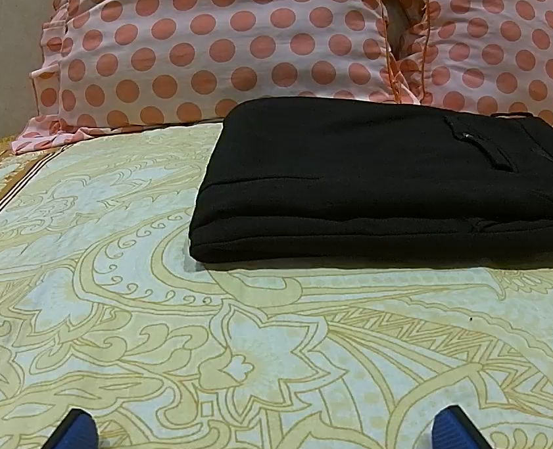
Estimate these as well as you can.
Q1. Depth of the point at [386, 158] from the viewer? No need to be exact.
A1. 0.27 m

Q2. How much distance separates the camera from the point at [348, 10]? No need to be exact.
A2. 0.44 m

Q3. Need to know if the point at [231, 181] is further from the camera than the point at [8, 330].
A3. Yes

